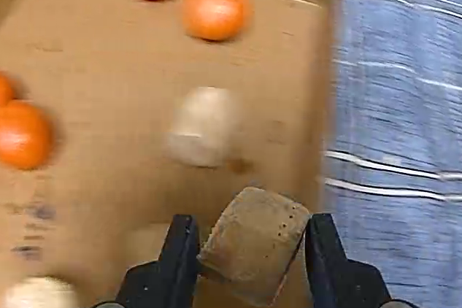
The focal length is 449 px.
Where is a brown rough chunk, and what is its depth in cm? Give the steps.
Location: (253, 258)
Endpoints: (230, 291), (281, 194)
Size in pixels = √((281 - 230)² + (291 - 194)²) = 110 px
Real size ≈ 2.8 cm
Distance from the camera = focal length × real size / size in pixels = 449 × 2.8 / 110 = 11.4 cm
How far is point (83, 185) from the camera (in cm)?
19.6
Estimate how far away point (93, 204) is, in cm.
19.2
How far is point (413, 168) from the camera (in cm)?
23.2
